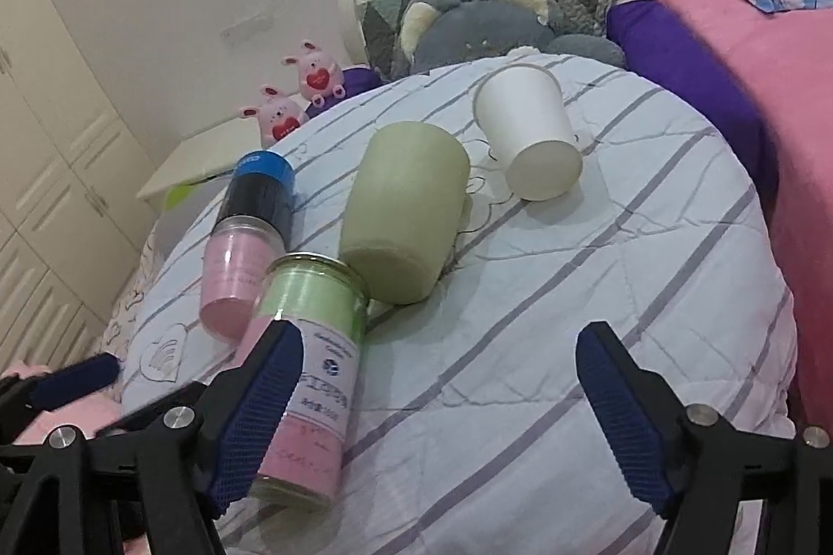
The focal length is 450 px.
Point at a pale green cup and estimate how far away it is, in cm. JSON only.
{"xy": [406, 216], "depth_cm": 25.5}
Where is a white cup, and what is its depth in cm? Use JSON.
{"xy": [527, 132], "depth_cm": 27.6}
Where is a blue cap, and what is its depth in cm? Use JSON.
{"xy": [266, 169], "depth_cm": 38.7}
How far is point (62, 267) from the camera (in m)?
1.353
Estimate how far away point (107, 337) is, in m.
1.153
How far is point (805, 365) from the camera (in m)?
0.407
